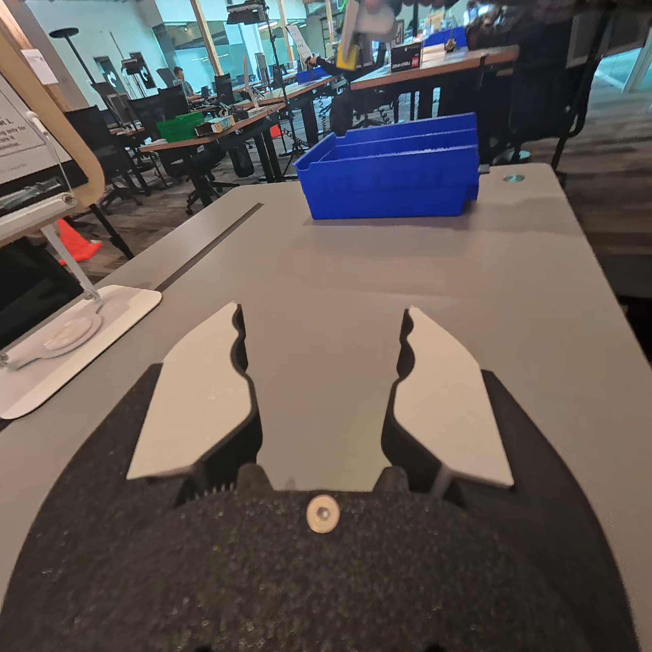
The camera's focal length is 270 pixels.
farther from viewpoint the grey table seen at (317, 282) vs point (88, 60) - Point (88, 60).
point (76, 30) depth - 394 centimeters.
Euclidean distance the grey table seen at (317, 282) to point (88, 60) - 761 centimeters.
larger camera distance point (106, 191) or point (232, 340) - Point (106, 191).
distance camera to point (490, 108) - 149 centimeters.
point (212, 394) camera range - 8 centimeters.
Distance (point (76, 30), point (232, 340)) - 674 centimeters.
